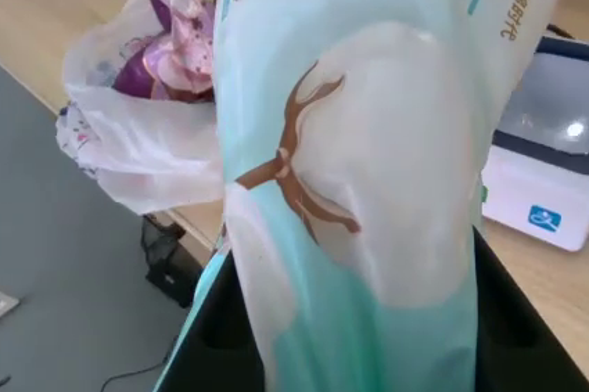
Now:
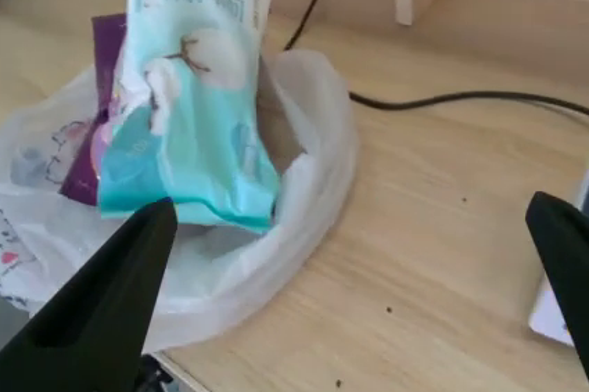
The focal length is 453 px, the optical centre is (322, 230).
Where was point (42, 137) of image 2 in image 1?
[111, 53]
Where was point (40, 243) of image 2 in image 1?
[100, 124]
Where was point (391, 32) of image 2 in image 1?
out of view
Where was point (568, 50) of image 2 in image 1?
out of view
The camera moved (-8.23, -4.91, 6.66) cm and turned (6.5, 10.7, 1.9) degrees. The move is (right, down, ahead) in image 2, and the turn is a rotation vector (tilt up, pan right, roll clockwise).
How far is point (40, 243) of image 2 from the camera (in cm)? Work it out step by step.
Same point in image 1: (100, 124)
Lens distortion: small
Corrected for the turn = (100, 124) rotated by (-6.5, -10.7, -1.9) degrees = (-14, 177)
Disparity in y = 177 − 243 = -66 px
Pixels from centre = 177 − 230 = -53 px
Depth = (focal length × move down − pixels from centre × move ahead) / disparity = (453 × (-4.91) − (-53) × 6.66) / (-66) = (-2224.23 − (-352.98)) / (-66) = -1871.25 / (-66) = 28.4 cm
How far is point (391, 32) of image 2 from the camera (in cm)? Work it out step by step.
Same point in image 1: out of view, so can't triangulate
Depth ≈ 53.7 cm
